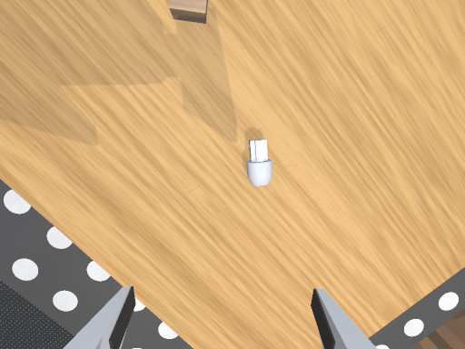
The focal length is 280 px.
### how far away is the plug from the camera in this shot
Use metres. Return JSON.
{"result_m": 0.195}

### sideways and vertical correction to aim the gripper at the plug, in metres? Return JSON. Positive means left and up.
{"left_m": -0.023, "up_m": 0.028}

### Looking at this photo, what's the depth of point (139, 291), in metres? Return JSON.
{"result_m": 0.225}

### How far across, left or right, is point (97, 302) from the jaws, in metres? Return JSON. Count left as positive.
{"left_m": 0.102}

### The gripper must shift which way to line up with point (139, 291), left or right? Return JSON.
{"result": "left"}

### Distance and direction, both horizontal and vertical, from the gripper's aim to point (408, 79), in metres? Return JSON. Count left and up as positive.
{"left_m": -0.131, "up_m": 0.080}

